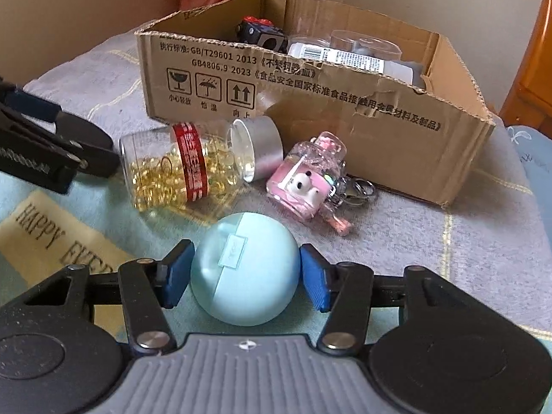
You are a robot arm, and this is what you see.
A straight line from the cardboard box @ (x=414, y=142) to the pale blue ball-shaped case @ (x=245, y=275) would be 5.1 inches long.
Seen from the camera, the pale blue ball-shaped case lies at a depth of 4.8 inches.
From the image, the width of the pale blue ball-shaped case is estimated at 1.8 inches.
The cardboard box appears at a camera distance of 6.8 inches.
